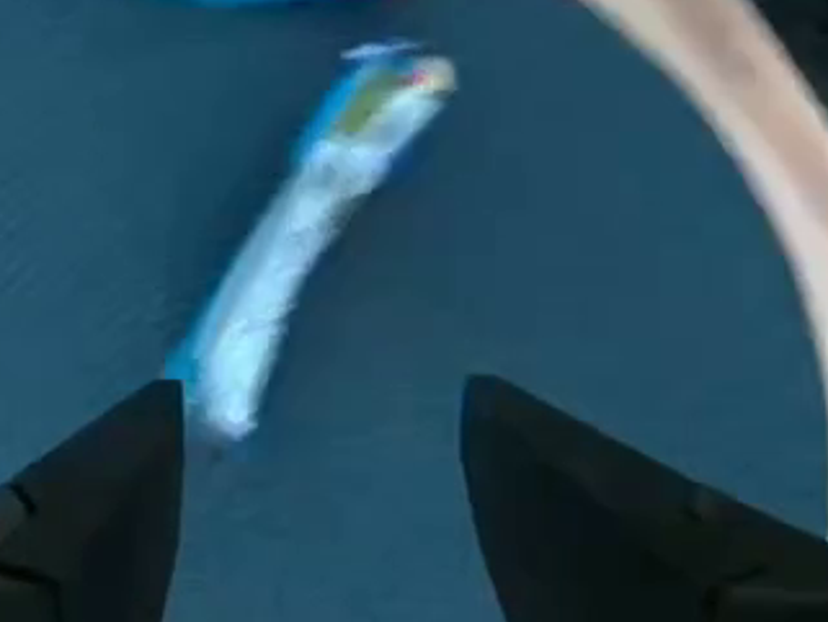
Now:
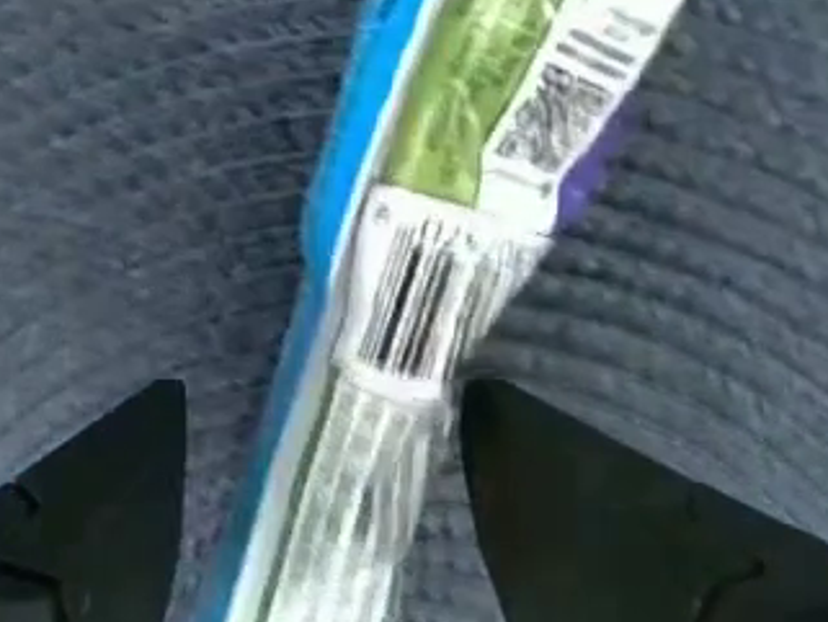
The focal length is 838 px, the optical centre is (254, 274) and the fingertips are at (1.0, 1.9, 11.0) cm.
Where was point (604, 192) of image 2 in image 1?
[405, 166]
